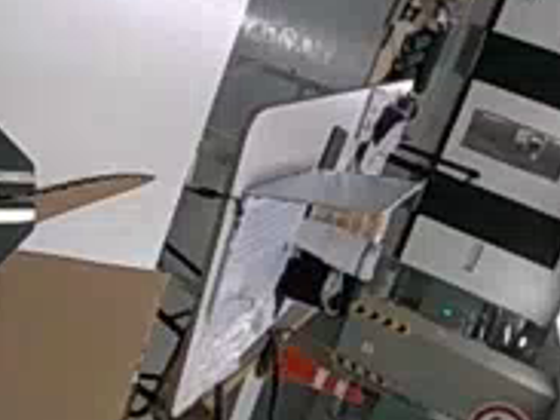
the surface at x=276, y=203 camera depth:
125cm
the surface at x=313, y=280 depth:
158cm
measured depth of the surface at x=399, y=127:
185cm
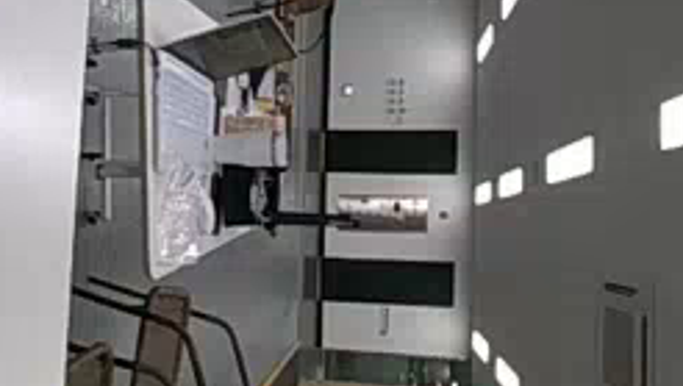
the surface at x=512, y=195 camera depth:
737cm
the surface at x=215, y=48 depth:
121cm
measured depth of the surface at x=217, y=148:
154cm
